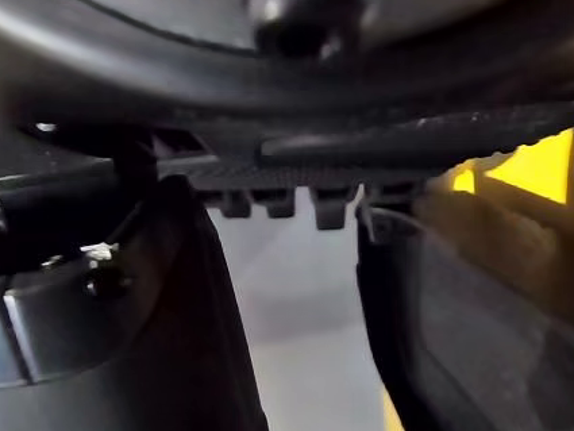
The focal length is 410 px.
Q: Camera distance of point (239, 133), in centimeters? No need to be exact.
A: 7 centimeters.
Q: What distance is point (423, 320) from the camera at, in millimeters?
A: 119 millimeters.
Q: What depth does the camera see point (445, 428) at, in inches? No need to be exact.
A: 5 inches.
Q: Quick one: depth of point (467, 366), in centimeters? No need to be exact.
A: 11 centimeters.
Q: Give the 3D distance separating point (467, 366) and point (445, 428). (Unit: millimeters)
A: 22 millimeters.
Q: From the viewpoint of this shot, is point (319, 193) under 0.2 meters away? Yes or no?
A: Yes.
